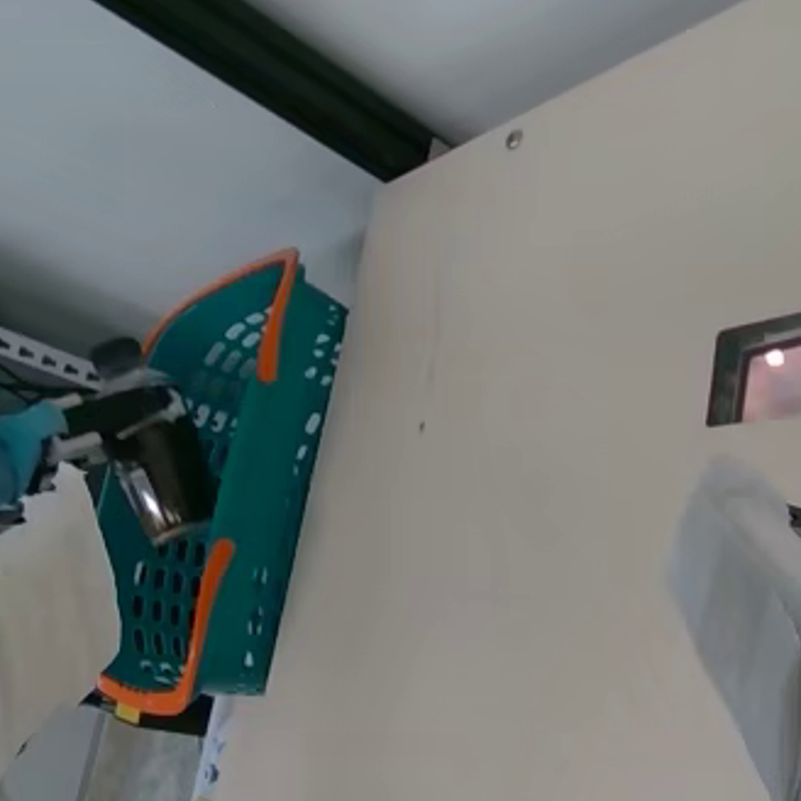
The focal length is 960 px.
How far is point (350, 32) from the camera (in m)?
0.683
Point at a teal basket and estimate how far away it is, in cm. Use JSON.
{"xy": [260, 428], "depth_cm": 72.5}
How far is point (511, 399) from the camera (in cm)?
58.3
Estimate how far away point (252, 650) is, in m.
0.738
